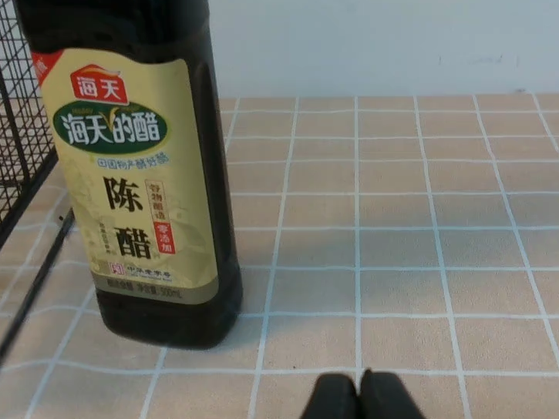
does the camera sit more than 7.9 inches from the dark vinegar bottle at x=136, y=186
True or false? true
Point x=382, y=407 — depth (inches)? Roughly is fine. 4 inches
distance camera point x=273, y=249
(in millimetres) 408 millimetres
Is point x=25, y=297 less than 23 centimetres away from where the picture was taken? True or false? false
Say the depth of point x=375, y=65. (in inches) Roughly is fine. 22 inches
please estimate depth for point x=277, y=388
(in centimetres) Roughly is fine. 32 centimetres
